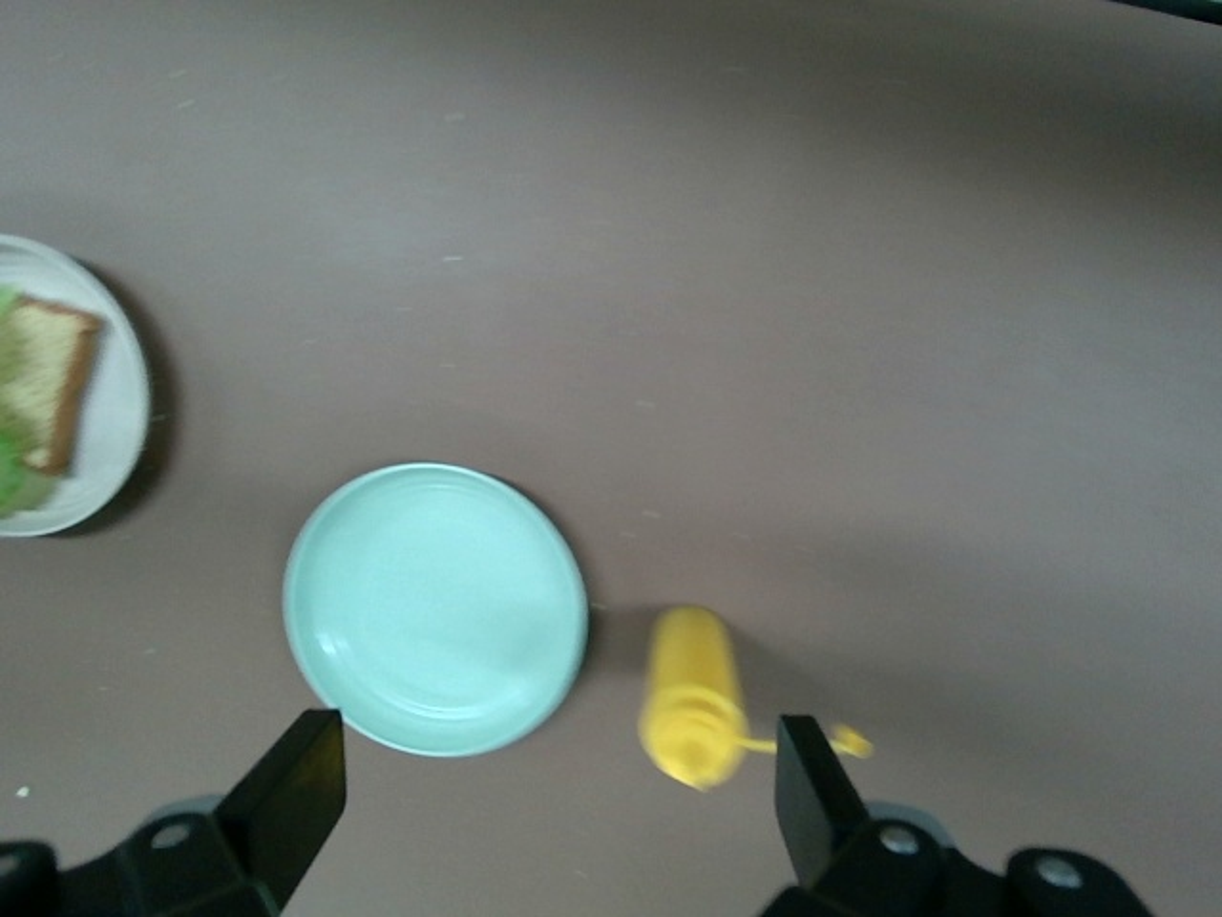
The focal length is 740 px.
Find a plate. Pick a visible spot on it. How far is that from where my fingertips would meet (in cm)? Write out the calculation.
Where the fingertips would meet: at (566, 730), depth ≈ 16.4 cm
Plate: at (434, 593), depth ≈ 50.1 cm
Forward = object depth − fingertip depth = 50.1 − 16.4 = 33.7 cm
Right of the fingertips ≈ -11.2 cm
Down from the fingertips ≈ 3.0 cm
Total distance = √(forward² + right² + down²) = √(33.7² + (-11.2)² + 3.0²) = 35.6 cm
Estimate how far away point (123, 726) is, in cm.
53.9
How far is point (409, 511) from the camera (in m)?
0.493
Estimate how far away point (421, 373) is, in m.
0.488
